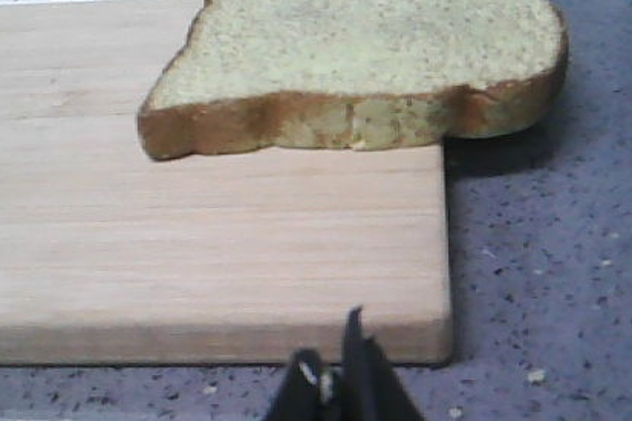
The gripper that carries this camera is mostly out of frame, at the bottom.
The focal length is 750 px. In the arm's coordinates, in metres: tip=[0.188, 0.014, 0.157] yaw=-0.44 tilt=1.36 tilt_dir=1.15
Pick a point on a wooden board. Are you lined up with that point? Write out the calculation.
Wooden board: pixel (117, 233)
Where the gripper would land if it went straight down: below the image
Error right in the image ~ -0.069 m
Error up in the image ~ 0.099 m
Image right, in the arm's axes = (cos(yaw), sin(yaw)) = (cos(-0.44), sin(-0.44)) = (0.905, -0.426)
Image up, in the arm's axes = (-sin(yaw), cos(yaw)) = (0.426, 0.905)
Move = error right * image right + error up * image up = -0.069 * (0.905, -0.426) + 0.099 * (0.426, 0.905) = (-0.020, 0.119) m
New position = tip + move = (0.188, 0.014) + (-0.020, 0.119) = (0.168, 0.133) m
Length of the move = sqrt((-0.020)**2 + 0.119**2) = 0.121 m
Lined up (within 0.02 m)? 0.121 >= 0.02, so no
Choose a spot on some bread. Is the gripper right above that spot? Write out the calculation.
Bread: pixel (360, 63)
Where the gripper would land if it went straight down: below the image
Error right in the image ~ 0.007 m
Error up in the image ~ 0.168 m
Image right, in the arm's axes = (cos(yaw), sin(yaw)) = (cos(-0.44), sin(-0.44)) = (0.905, -0.426)
Image up, in the arm's axes = (-sin(yaw), cos(yaw)) = (0.426, 0.905)
Move = error right * image right + error up * image up = 0.007 * (0.905, -0.426) + 0.168 * (0.426, 0.905) = (0.078, 0.149) m
New position = tip + move = (0.188, 0.014) + (0.078, 0.149) = (0.266, 0.163) m
Length of the move = sqrt(0.078**2 + 0.149**2) = 0.168 m
Lined up (within 0.02 m)? 0.168 >= 0.02, so no
